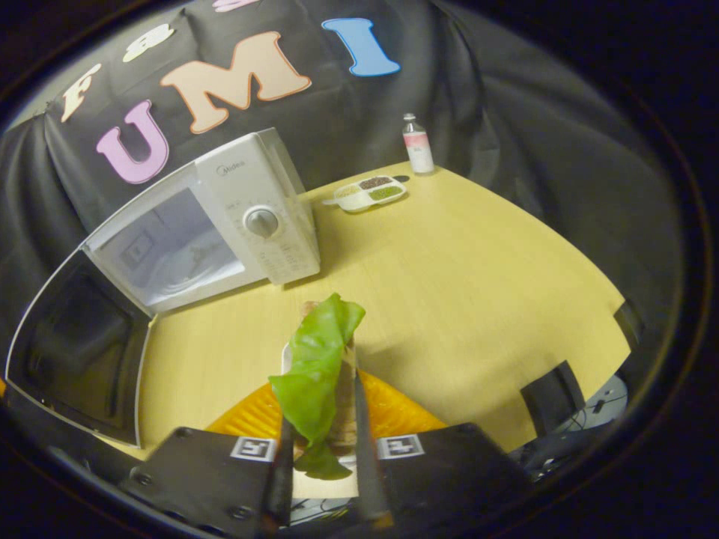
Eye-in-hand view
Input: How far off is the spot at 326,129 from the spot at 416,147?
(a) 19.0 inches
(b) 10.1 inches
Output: (b) 10.1 inches
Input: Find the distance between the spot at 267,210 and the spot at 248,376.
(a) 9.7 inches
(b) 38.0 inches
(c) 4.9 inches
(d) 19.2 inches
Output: (a) 9.7 inches
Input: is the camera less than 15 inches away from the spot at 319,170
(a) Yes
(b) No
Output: (b) No
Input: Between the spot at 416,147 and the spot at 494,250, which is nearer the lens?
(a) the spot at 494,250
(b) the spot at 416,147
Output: (a) the spot at 494,250
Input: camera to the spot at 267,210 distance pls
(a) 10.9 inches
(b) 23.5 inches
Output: (a) 10.9 inches
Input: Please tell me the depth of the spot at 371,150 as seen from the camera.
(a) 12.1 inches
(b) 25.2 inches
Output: (b) 25.2 inches
